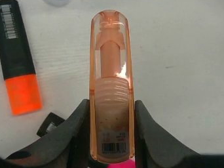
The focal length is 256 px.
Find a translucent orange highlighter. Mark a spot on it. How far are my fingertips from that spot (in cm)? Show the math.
Where the fingertips would meet: at (111, 119), depth ≈ 14.8 cm
Translucent orange highlighter: at (111, 82), depth ≈ 13.6 cm
Ahead = object depth - fingertip depth = 13.6 - 14.8 = -1.2 cm
Right of the fingertips ≈ 0.1 cm
Down from the fingertips ≈ -2.2 cm
Straight-line distance = √(ahead² + right² + down²) = √((-1.2)² + 0.1² + (-2.2)²) = 2.5 cm
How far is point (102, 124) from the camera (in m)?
0.133
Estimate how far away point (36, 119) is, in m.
0.238
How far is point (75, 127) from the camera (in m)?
0.103
